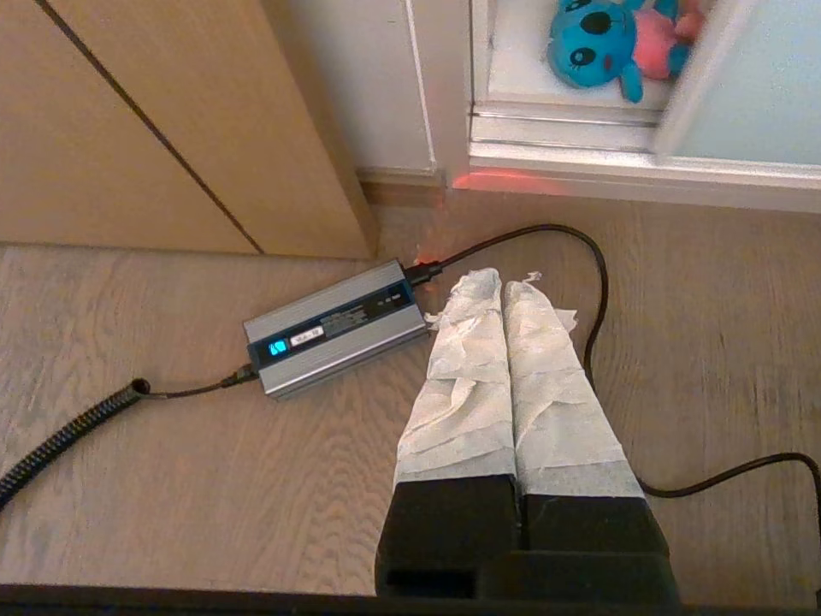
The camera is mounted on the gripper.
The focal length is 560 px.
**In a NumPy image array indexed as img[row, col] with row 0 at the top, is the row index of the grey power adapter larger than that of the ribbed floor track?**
yes

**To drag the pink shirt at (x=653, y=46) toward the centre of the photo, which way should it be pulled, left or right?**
left

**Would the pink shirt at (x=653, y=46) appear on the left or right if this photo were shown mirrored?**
left

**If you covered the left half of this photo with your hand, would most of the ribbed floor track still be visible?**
yes

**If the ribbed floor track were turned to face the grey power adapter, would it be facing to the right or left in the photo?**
left

